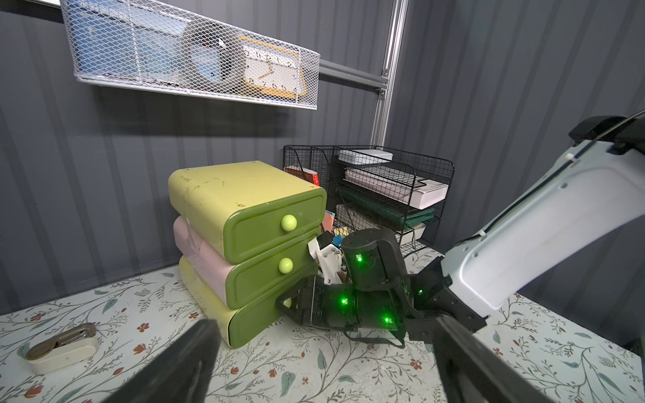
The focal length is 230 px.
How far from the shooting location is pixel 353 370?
0.349m

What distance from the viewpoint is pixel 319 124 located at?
702 mm

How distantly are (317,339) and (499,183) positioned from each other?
1.961ft

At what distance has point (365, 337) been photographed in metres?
0.399

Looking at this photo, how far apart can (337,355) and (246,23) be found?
2.107ft

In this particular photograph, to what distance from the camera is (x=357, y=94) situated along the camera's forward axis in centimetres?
76.2

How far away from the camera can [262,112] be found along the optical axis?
1.895 feet

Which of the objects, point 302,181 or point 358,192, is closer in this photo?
point 302,181

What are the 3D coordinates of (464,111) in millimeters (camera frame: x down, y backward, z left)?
(-240, -648, -408)

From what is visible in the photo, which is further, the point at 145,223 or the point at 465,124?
the point at 465,124

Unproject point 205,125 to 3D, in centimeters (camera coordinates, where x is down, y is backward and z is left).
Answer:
(-15.8, -50.4, 26.2)

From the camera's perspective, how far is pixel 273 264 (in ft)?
1.191

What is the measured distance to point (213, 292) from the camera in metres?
0.356

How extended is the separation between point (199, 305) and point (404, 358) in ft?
1.186

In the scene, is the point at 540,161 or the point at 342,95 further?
the point at 342,95

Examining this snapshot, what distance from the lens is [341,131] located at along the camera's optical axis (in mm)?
765

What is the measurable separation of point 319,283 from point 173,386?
284mm
